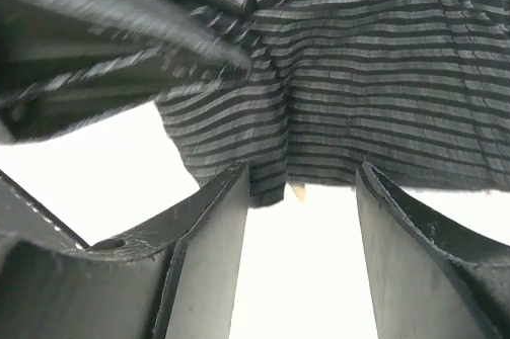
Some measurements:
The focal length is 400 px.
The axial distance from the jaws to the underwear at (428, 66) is 2 centimeters.
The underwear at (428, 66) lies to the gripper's right.
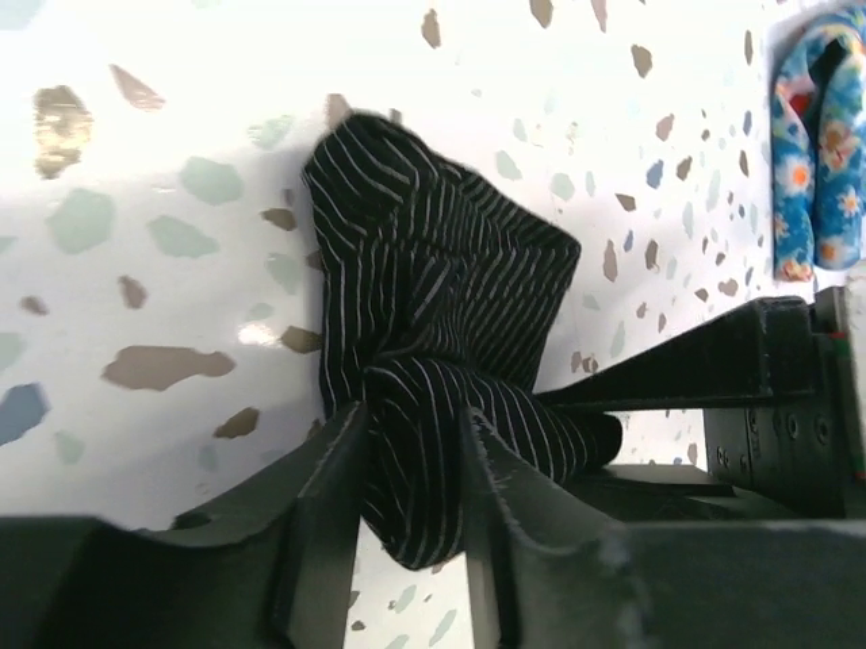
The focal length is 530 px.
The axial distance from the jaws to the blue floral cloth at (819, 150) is 26 centimeters.
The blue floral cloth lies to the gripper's right.
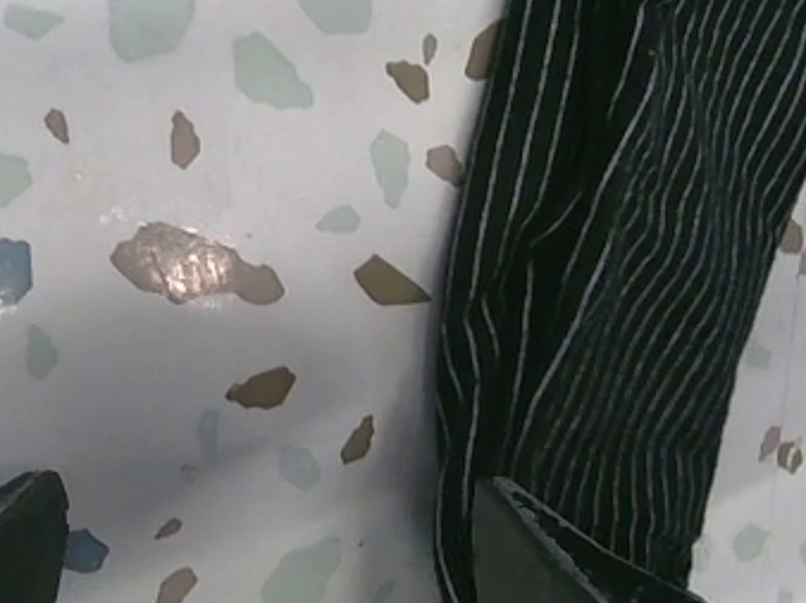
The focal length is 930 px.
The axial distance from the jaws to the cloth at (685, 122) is 8 centimeters.
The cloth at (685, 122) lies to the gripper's right.
